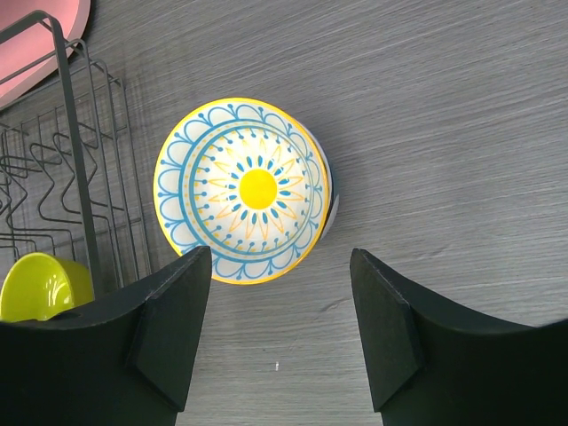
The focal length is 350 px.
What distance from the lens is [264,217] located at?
0.882ft

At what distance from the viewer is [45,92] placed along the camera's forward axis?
1.520ft

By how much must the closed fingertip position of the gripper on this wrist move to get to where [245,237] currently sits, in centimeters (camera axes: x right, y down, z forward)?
(-2.8, 0.1, 11.9)

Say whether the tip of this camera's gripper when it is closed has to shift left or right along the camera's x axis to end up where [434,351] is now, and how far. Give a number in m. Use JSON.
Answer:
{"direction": "right", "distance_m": 0.031}

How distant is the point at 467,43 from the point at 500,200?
0.137 metres

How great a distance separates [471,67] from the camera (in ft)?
0.956

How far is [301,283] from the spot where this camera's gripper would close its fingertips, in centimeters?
19.0

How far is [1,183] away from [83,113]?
0.562 feet

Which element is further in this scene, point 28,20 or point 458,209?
point 28,20

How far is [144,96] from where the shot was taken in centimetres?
40.8

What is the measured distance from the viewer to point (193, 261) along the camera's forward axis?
0.122 meters

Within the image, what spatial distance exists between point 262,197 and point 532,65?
0.794 feet

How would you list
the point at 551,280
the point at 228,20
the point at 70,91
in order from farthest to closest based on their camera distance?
1. the point at 228,20
2. the point at 70,91
3. the point at 551,280

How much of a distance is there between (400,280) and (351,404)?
10.14 inches

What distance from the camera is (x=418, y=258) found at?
0.298 metres

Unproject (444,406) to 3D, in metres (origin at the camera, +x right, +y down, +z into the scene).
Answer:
(0.031, 0.037, 0.066)

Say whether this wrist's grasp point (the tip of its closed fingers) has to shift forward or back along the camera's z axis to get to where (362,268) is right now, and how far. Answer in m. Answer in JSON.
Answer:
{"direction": "back", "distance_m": 0.023}

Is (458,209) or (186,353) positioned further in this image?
(458,209)

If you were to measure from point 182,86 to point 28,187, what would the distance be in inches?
10.55

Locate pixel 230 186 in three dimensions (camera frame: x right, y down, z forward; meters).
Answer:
(-0.043, -0.020, 0.274)

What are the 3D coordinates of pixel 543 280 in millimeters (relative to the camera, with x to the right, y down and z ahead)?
(200, 52, 266)

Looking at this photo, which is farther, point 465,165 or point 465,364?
point 465,165

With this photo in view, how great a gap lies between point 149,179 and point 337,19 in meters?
0.263

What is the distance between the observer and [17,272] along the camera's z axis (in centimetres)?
36.8

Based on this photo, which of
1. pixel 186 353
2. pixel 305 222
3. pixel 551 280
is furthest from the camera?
pixel 551 280

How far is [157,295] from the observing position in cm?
8.9

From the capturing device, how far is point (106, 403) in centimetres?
6.9
